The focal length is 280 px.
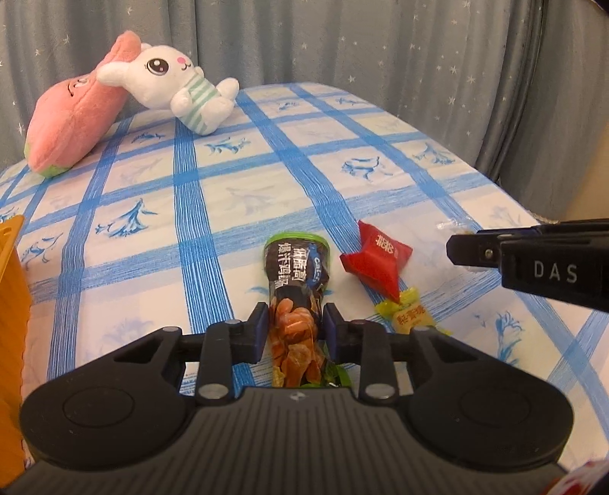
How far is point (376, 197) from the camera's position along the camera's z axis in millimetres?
258

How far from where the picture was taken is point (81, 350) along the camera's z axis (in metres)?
0.142

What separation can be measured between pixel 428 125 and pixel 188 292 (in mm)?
1014

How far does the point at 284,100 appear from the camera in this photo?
47.1 centimetres

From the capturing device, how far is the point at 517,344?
0.147 m

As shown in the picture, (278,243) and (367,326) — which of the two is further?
(278,243)

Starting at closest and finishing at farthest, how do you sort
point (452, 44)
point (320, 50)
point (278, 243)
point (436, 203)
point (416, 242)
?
point (278, 243)
point (416, 242)
point (436, 203)
point (320, 50)
point (452, 44)

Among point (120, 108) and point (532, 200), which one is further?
point (532, 200)

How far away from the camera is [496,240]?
118mm

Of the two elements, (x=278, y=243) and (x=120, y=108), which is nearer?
(x=278, y=243)

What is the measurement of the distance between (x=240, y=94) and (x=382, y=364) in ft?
1.868

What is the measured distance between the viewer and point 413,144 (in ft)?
1.128

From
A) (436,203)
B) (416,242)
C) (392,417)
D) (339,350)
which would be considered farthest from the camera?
(436,203)

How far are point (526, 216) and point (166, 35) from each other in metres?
0.658

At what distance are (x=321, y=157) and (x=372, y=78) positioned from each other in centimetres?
52.8

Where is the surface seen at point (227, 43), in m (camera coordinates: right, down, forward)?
(-0.147, -0.419, 0.483)

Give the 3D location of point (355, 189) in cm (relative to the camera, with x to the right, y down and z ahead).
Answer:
(5.6, -5.0, 26.7)

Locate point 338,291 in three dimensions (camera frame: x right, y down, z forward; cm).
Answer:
(2.8, 3.4, 18.7)

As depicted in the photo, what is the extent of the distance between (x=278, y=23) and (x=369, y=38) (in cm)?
24.0

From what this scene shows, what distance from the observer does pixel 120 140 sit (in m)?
0.378

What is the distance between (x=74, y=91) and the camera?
0.866 feet

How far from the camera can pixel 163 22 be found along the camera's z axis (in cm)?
37.9

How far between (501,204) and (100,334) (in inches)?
15.74
